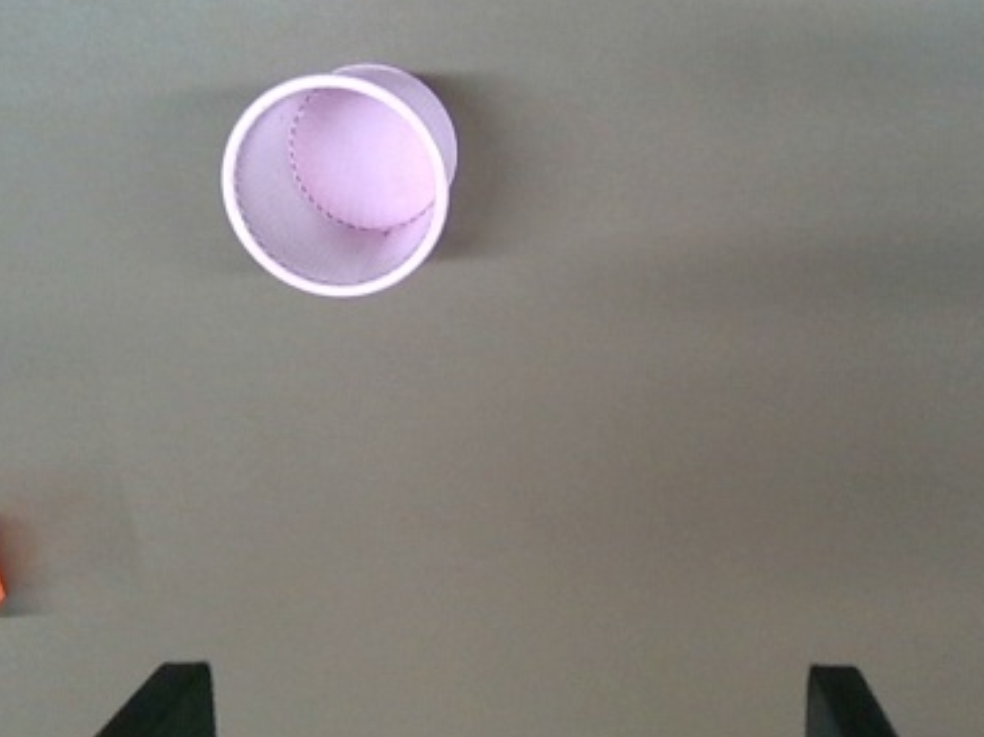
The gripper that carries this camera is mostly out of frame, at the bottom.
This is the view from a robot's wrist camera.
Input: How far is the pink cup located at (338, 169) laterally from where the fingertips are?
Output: Left by 10.4 centimeters
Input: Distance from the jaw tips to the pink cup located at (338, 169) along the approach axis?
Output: 33.5 centimeters
